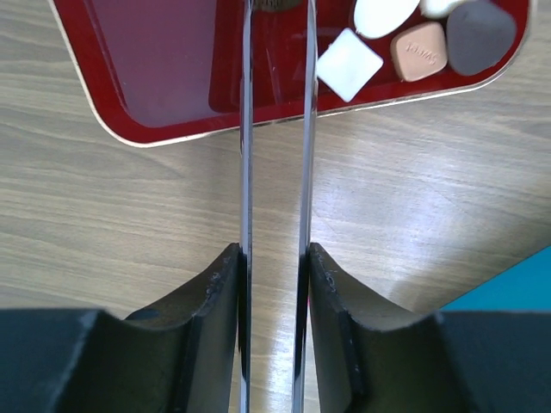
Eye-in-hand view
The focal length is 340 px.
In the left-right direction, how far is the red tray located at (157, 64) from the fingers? Probably 7.2 cm to the left.
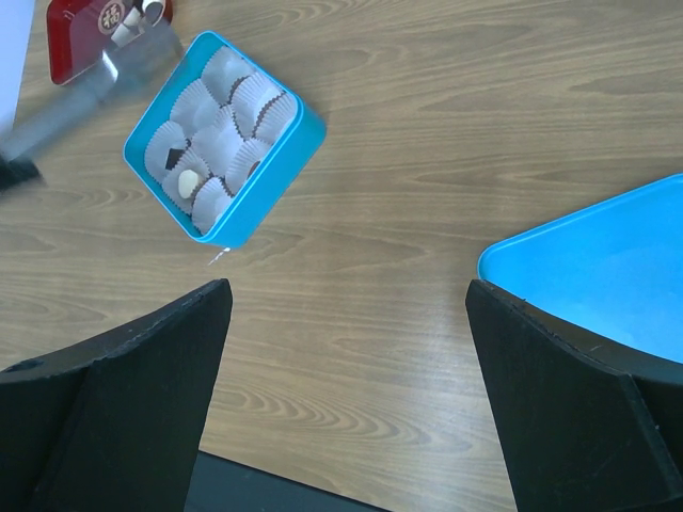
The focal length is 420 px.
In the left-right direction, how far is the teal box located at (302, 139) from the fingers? Probably 4.2 cm to the left.
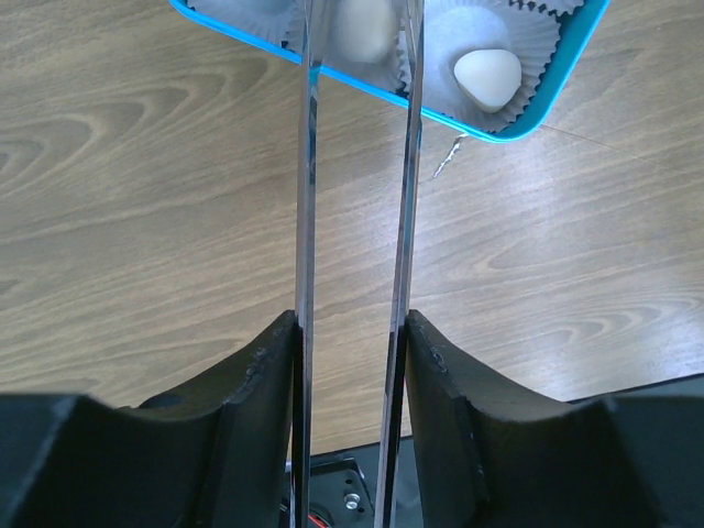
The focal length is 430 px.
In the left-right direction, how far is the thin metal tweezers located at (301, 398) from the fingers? Probably 1.5 cm to the left.
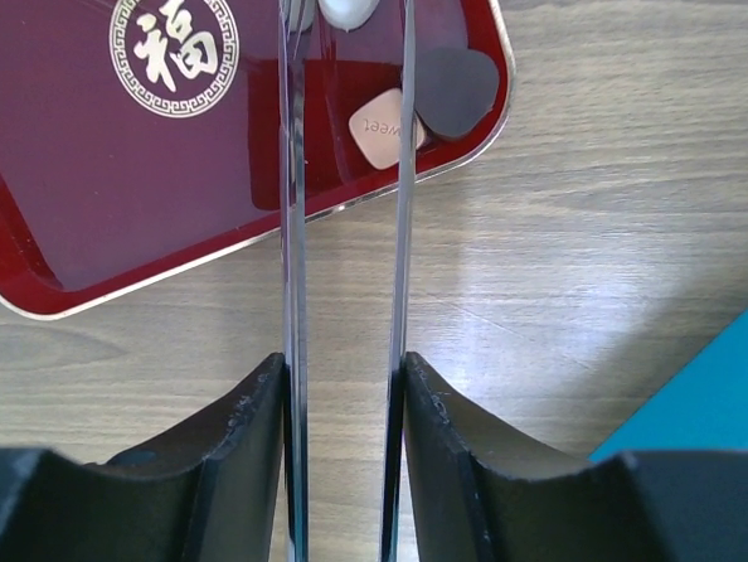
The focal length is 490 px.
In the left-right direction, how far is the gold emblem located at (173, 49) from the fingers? Probably 6.9 cm to the left.
